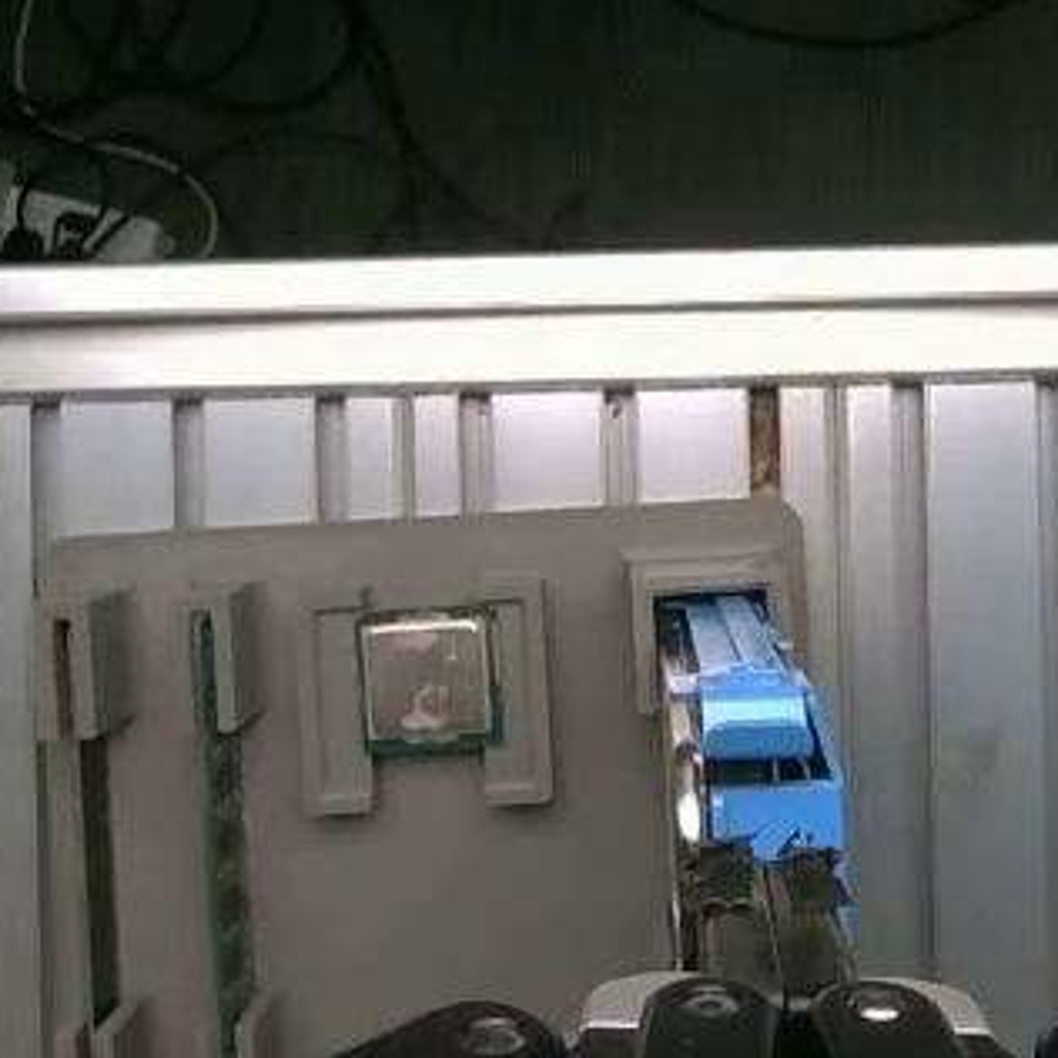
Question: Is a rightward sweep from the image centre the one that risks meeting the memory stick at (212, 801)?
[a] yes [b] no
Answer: [b] no

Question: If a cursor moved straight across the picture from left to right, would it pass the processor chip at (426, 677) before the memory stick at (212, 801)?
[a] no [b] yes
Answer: [a] no

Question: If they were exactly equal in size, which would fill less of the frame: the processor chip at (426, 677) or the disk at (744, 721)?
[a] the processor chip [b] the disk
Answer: [a] the processor chip

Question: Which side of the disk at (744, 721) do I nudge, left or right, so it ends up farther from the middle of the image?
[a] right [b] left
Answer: [b] left

